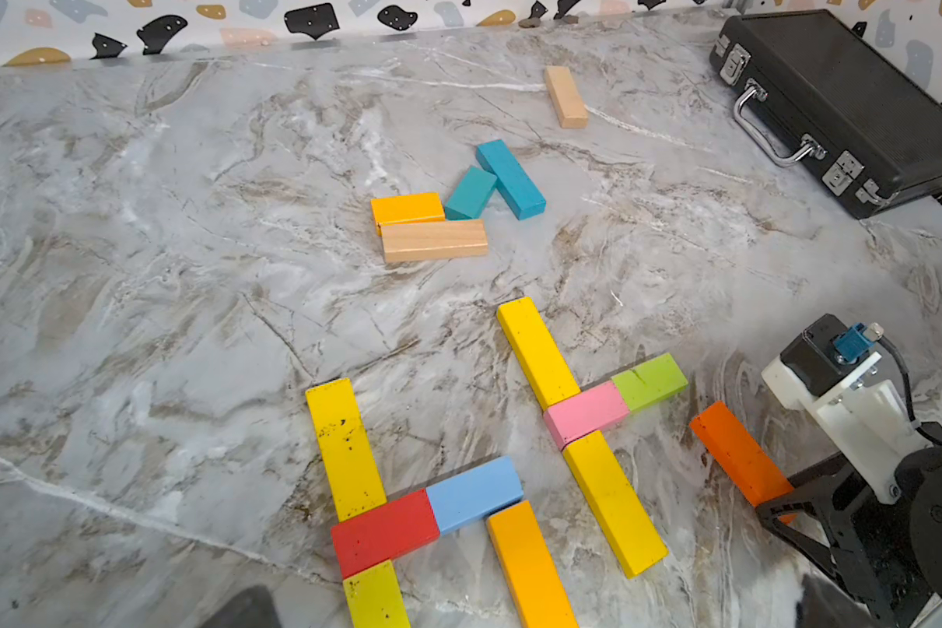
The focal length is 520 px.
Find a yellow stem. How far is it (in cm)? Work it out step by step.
Location: (344, 447)
Endpoints: (325, 384), (363, 511)
Size in the image = √((363 − 325)² + (511 − 384)²) = 133 px
Actual size ≈ 8.6 cm
Depth = focal length × actual size / size in the image = 520 × 8.6 / 133 = 33.6 cm
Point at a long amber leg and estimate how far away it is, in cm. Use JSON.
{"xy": [537, 587], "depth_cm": 32.2}
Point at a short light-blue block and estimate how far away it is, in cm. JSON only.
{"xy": [475, 491], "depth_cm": 34.5}
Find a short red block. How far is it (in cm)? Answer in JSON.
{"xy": [383, 530], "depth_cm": 32.1}
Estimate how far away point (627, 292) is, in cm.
47.9
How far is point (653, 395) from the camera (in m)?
0.41
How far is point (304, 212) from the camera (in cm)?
45.7
